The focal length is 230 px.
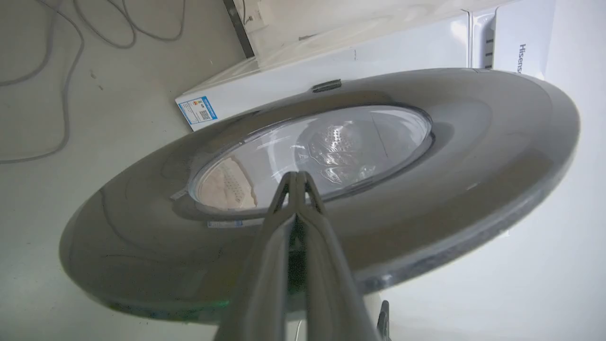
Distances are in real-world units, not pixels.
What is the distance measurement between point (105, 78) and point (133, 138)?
5.88 inches

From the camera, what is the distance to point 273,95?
627 mm

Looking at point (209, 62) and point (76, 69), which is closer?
point (76, 69)

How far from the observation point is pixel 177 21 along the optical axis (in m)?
0.706

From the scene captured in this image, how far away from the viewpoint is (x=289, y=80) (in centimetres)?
60.3

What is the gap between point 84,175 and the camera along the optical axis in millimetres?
469

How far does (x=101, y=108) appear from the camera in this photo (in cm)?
50.5

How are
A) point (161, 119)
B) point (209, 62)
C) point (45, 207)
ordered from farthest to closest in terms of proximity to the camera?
1. point (209, 62)
2. point (161, 119)
3. point (45, 207)

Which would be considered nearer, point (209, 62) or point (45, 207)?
point (45, 207)

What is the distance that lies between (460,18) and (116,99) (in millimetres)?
786

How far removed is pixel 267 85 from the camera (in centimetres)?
62.4

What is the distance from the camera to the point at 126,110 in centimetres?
55.6

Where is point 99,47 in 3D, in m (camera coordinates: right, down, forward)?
(-0.470, -0.274, 0.507)

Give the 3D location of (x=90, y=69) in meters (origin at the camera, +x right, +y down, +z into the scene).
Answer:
(-0.472, -0.214, 0.488)

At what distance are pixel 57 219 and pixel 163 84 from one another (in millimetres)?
411

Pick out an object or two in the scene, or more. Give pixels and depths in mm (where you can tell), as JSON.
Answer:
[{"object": "floor", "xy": [118, 142], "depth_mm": 534}, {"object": "glass", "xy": [331, 142]}, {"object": "blue sticker", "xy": [196, 109], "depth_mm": 701}, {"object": "white washer", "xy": [378, 51], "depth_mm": 526}]

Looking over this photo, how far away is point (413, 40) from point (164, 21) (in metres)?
0.689

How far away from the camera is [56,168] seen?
427mm
